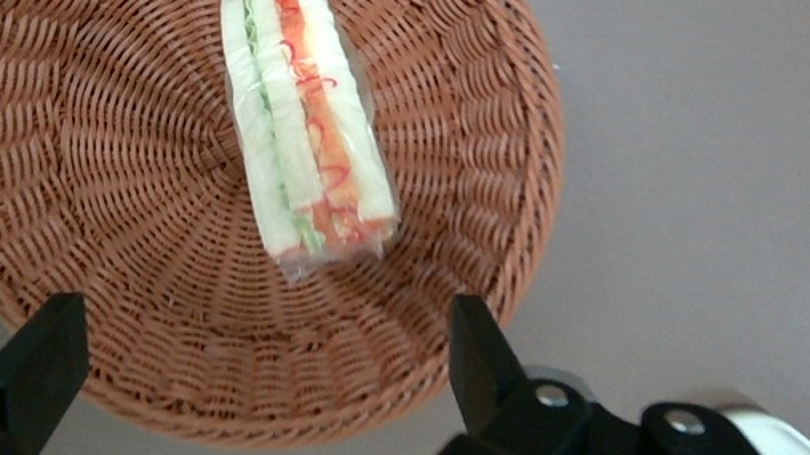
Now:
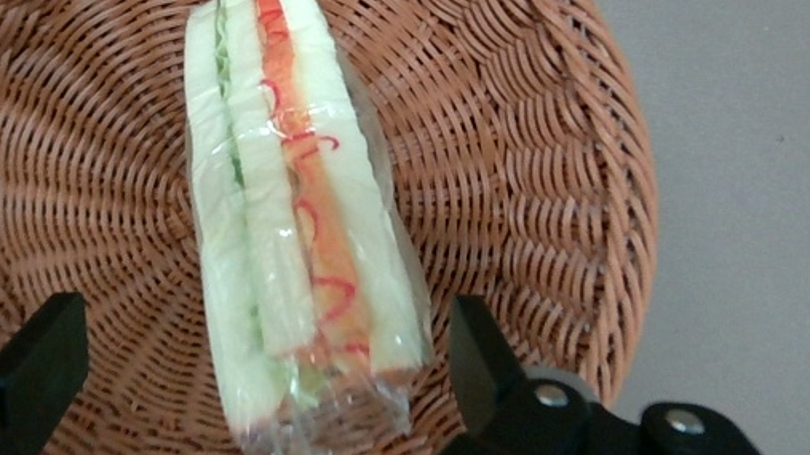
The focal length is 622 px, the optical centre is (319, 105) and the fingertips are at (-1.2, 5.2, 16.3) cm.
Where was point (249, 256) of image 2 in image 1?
[277, 154]
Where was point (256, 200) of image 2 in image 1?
[280, 118]
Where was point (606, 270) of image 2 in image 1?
[526, 183]
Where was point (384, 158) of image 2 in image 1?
[368, 96]
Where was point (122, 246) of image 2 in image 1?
[164, 175]
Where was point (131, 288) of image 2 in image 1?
[171, 208]
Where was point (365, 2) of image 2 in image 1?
out of view
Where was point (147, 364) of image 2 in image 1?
[182, 269]
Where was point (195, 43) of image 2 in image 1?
[229, 16]
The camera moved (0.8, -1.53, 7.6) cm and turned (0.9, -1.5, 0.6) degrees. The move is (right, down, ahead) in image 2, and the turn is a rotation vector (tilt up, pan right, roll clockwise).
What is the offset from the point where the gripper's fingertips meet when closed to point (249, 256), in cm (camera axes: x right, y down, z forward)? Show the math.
In image 1: (277, 154)
Lens distortion: small
Without the rotation = (277, 154) rotated by (-0.9, 1.5, -0.6) degrees = (294, 164)
Parallax in y = 164 - 256 = -92 px
Pixels from centre = 164 - 105 = 59 px
Depth = (focal length * move down - pixels from centre * move ahead) / parallax = (622 * (-1.53) - 59 * 7.6) / (-92) = (-951.66 - 448.4) / (-92) = -1400.06 / (-92) = 15.2 cm
Right of the camera = (x - centre x) * depth / focal length = (249 - 319) * 15.2 / 622 = -1.7 cm
Down from the camera = (y - centre y) * depth / focal length = (256 - 105) * 15.2 / 622 = 3.7 cm
From the fingertips = (right, down, depth) - fingertips = (-1.7, 3.7, 15.2) - (-1.2, 5.2, 16.3) = (-0.5, -1.5, -1.1) cm
Would the fingertips close on that exact spot? maybe
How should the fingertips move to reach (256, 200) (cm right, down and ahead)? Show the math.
In image 1: (280, 118)
Lens distortion: small
Without the rotation = (280, 118) rotated by (-0.9, 1.5, -0.6) degrees = (297, 128)
Parallax in y = 128 - 200 = -72 px
Pixels from centre = 128 - 105 = 23 px
Depth = (focal length * move down - pixels from centre * move ahead) / parallax = (622 * (-1.53) - 23 * 7.6) / (-72) = (-951.66 - 174.8) / (-72) = -1126.46 / (-72) = 15.6 cm
Right of the camera = (x - centre x) * depth / focal length = (256 - 319) * 15.6 / 622 = -1.6 cm
Down from the camera = (y - centre y) * depth / focal length = (200 - 105) * 15.6 / 622 = 2.4 cm
From the fingertips = (right, down, depth) - fingertips = (-1.6, 2.4, 15.6) - (-1.2, 5.2, 16.3) = (-0.4, -2.8, -0.7) cm
Would the fingertips close on that exact spot? no
